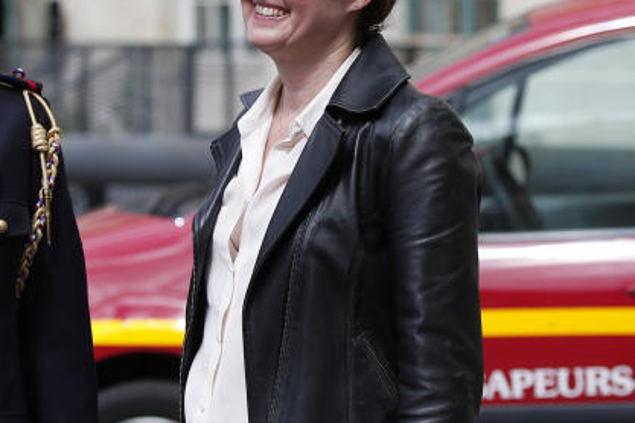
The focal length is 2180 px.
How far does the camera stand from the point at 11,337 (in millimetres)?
3268

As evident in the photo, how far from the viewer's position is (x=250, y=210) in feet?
11.0

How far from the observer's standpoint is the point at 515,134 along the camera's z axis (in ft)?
20.9

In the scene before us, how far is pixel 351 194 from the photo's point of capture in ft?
10.6

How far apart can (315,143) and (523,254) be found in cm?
298

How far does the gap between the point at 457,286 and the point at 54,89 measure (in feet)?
53.2

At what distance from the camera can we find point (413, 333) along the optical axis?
3.16m

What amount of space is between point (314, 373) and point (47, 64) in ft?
54.1

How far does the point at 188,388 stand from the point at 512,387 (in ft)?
9.12

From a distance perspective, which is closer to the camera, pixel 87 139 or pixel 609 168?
pixel 609 168

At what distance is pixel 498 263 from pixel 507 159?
36 centimetres

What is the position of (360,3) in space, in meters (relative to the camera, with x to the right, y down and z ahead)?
(0.06, -0.32, 3.33)

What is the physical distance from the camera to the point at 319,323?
10.5 feet

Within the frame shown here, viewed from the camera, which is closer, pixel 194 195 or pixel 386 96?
pixel 386 96

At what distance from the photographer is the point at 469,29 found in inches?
805

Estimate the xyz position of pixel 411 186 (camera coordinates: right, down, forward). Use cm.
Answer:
(14, -4, 317)

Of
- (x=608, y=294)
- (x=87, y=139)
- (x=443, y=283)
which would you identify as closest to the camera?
(x=443, y=283)

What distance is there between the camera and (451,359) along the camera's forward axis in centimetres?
316

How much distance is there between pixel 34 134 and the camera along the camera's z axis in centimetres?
336

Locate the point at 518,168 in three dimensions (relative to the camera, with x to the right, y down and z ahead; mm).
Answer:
(585, -126, 6355)

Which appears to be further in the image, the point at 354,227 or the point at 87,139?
the point at 87,139

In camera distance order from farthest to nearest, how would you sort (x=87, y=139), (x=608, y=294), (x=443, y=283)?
1. (x=87, y=139)
2. (x=608, y=294)
3. (x=443, y=283)

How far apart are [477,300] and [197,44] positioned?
16.0 m
